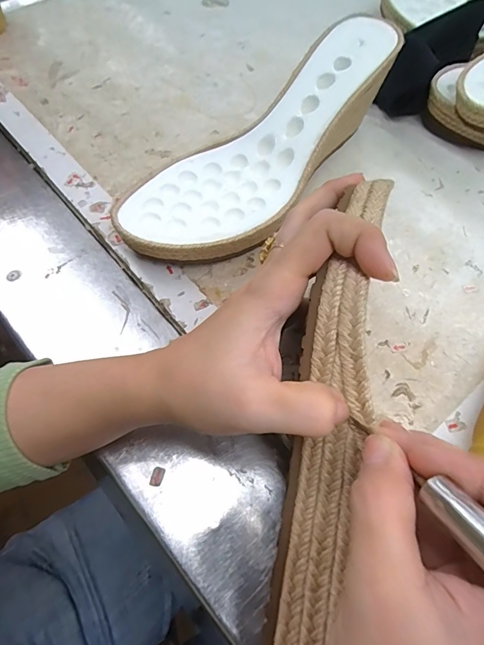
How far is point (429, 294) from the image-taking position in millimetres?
281

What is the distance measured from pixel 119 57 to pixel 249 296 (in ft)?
1.189

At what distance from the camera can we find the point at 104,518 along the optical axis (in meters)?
0.382

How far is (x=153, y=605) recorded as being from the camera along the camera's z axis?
14.30 inches

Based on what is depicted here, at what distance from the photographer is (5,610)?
0.317 meters

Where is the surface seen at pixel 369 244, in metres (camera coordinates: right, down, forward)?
(0.053, -0.032, 0.165)

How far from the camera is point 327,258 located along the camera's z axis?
17.9 cm

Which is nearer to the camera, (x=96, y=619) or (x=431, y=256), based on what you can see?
(x=431, y=256)

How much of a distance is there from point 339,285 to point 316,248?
2.0cm

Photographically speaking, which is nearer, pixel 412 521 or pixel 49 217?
pixel 412 521

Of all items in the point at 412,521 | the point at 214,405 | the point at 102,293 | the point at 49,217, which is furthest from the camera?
the point at 49,217

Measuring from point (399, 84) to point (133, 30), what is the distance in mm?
293

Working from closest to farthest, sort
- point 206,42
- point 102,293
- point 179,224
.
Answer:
point 179,224 → point 102,293 → point 206,42

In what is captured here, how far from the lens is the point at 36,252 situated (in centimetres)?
31.1

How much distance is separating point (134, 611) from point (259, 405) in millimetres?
314

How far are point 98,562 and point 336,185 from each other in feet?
1.196

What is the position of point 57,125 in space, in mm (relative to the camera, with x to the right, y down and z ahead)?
(-161, -173, 349)

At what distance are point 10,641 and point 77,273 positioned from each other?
0.286 metres

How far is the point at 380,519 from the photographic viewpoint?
0.123 metres

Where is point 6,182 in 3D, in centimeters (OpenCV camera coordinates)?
(-20.3, -12.1, 34.5)

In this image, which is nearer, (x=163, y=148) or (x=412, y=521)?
(x=412, y=521)

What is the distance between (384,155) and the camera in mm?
343

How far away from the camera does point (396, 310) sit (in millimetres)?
274
